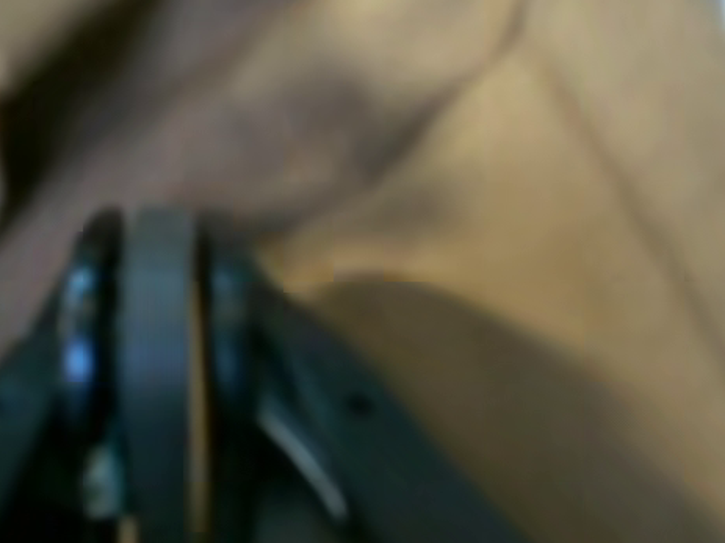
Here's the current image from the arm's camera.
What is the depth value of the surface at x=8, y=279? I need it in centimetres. 14.2
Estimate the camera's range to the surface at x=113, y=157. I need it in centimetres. 14.3
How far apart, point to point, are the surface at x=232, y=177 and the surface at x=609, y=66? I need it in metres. 0.054
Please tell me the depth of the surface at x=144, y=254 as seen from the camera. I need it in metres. 0.096
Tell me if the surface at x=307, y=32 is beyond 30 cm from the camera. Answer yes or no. no
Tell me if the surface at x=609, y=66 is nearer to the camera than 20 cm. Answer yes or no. yes
